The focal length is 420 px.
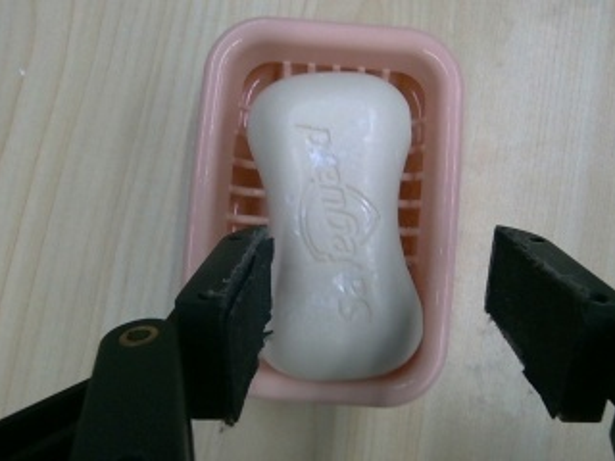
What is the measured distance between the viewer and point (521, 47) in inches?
6.33

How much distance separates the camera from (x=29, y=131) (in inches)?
6.80

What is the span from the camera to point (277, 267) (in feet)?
0.38

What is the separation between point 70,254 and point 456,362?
0.508 ft

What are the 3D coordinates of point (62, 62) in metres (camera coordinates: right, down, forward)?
(-0.096, -0.067, 0.173)

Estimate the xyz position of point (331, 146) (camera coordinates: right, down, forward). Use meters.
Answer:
(0.007, -0.023, 0.117)

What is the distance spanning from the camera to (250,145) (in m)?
0.13

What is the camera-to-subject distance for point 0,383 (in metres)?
0.17

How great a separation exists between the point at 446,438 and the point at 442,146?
0.361ft

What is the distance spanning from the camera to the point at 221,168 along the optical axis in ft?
0.46

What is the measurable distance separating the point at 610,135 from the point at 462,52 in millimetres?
68

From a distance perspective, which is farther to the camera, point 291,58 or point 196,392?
point 291,58

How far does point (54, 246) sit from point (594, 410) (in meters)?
0.18

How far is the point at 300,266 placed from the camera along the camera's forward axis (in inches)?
4.56

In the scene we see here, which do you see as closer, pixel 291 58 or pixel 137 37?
pixel 291 58

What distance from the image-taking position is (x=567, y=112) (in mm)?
158

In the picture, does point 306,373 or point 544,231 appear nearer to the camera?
point 306,373

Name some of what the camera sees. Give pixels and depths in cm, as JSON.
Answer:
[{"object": "white soap", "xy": [341, 225], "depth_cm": 11.6}]
